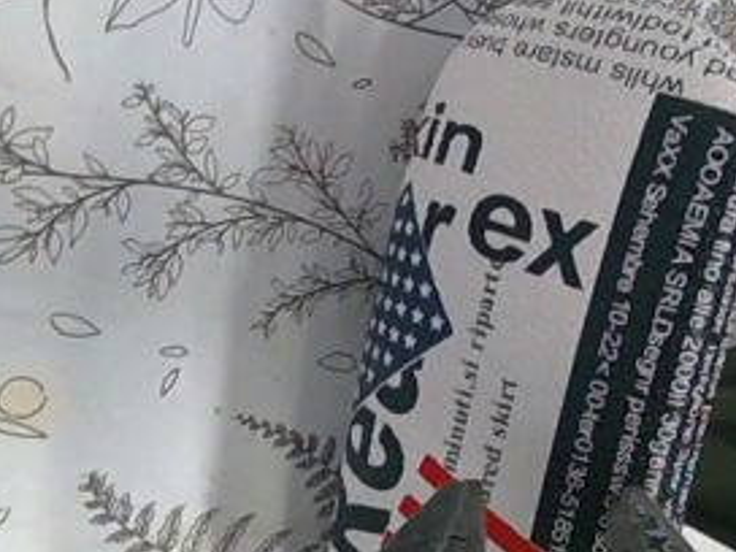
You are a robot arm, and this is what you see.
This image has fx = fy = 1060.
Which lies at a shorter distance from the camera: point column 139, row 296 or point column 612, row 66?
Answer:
point column 612, row 66
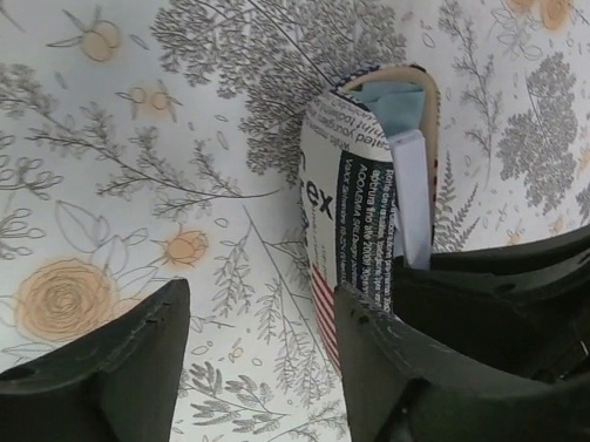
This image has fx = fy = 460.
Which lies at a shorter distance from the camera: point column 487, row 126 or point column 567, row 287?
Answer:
point column 567, row 287
